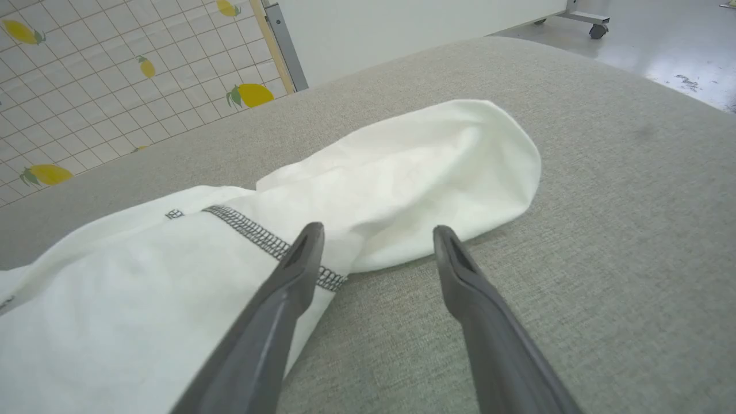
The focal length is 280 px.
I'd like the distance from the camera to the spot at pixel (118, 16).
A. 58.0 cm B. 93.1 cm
A.
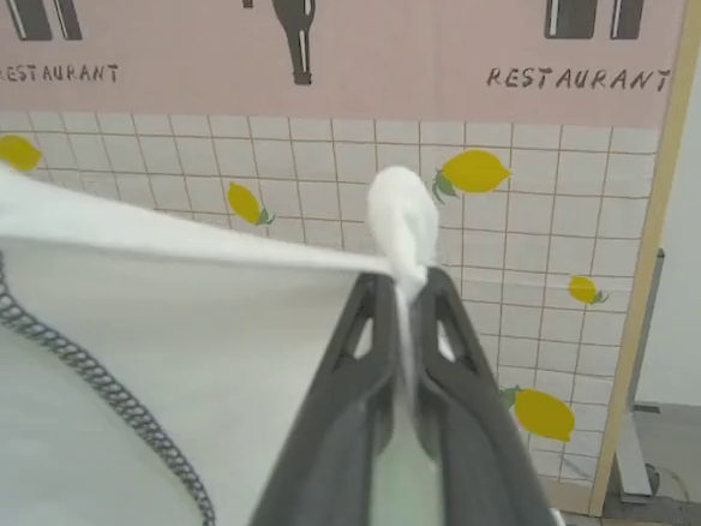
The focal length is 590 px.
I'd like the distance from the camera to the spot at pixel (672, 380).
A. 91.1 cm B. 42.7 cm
A.
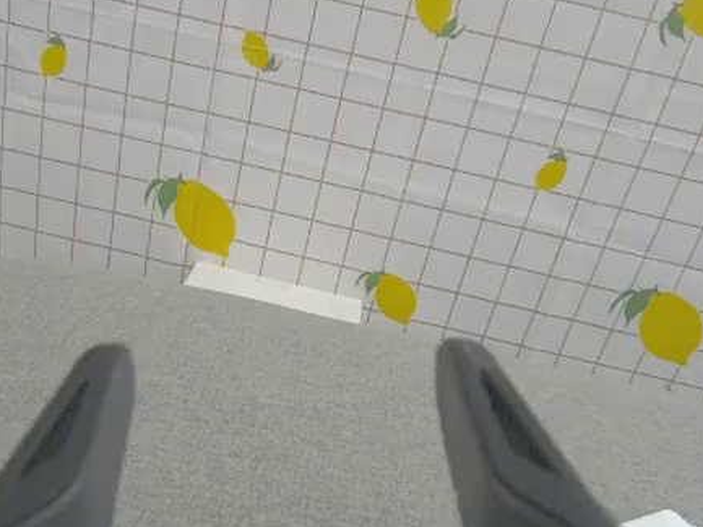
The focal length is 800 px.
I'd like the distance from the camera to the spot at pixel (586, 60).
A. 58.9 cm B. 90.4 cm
B.
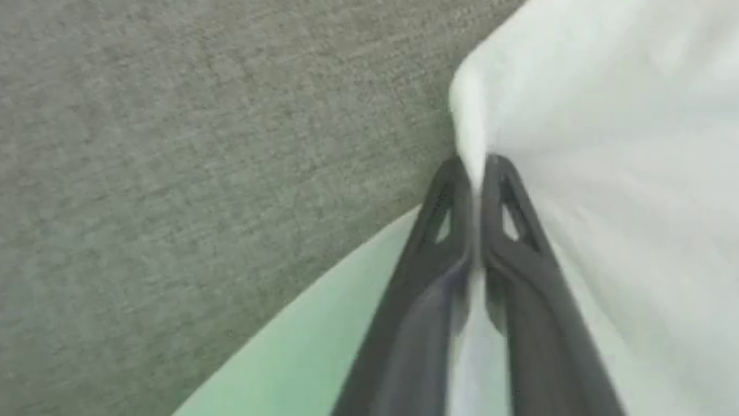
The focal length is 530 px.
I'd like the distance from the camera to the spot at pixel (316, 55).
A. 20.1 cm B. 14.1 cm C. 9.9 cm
C.
